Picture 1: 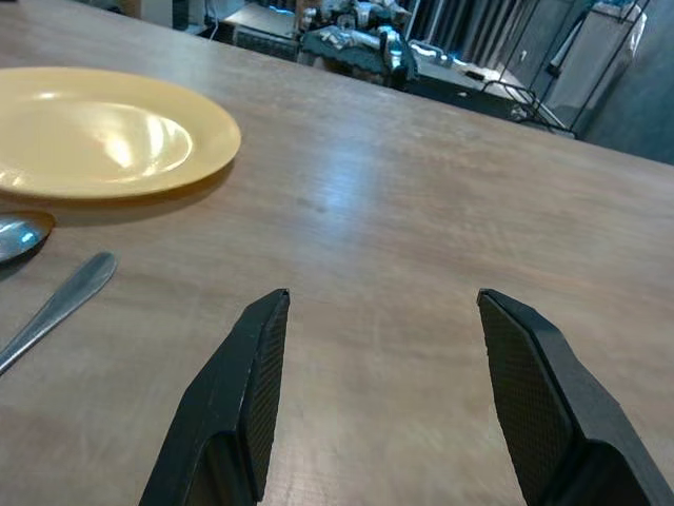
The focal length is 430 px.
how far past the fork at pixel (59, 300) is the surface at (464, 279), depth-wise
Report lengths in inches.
about 3.4 inches
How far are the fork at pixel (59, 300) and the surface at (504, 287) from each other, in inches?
about 10.0 inches
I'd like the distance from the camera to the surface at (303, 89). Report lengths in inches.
about 21.5 inches
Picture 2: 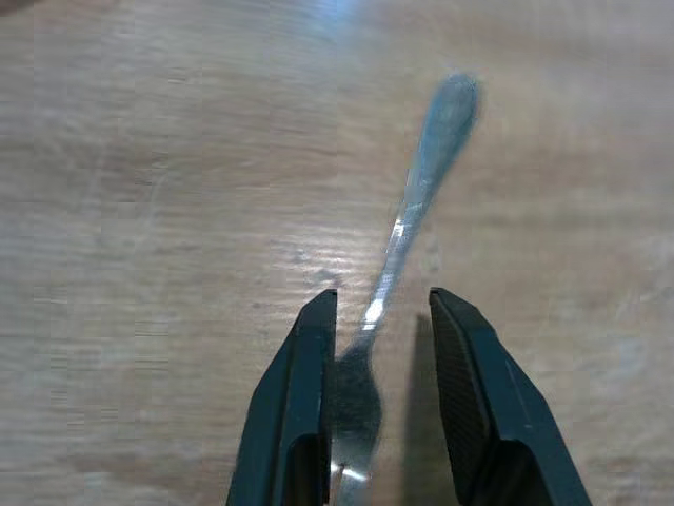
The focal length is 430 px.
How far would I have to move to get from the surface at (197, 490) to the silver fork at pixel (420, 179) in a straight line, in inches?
about 3.9 inches
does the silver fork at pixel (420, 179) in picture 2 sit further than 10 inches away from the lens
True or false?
false
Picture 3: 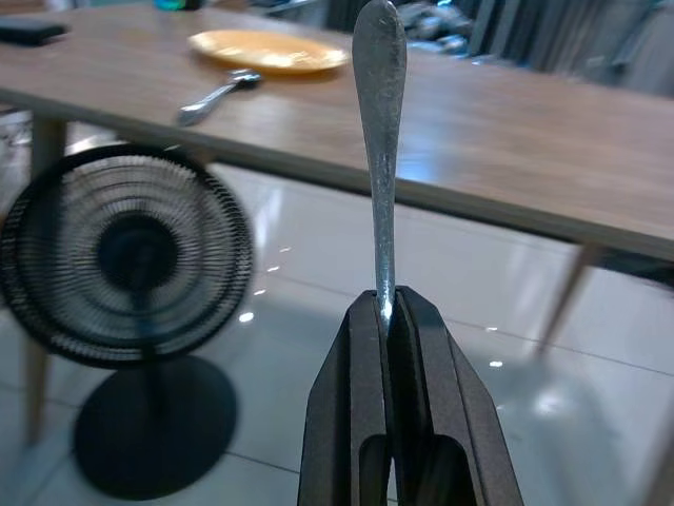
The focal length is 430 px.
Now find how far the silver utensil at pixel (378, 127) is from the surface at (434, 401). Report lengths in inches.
about 2.8 inches
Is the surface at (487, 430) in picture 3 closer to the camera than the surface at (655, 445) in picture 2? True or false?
true
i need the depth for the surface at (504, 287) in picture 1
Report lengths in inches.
about 11.1 inches
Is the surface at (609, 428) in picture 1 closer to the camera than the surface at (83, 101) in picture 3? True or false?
true
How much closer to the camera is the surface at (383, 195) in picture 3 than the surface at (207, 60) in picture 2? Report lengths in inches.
0.8 inches
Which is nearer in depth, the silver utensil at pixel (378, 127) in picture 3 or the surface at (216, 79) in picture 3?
the silver utensil at pixel (378, 127) in picture 3
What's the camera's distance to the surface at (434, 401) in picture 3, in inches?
about 2.7 inches
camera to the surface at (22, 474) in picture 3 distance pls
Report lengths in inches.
about 30.3 inches
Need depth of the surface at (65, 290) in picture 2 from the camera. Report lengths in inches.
about 4.0 inches
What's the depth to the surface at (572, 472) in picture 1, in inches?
about 2.6 inches
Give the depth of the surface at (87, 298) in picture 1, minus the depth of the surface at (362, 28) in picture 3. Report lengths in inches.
3.2 inches
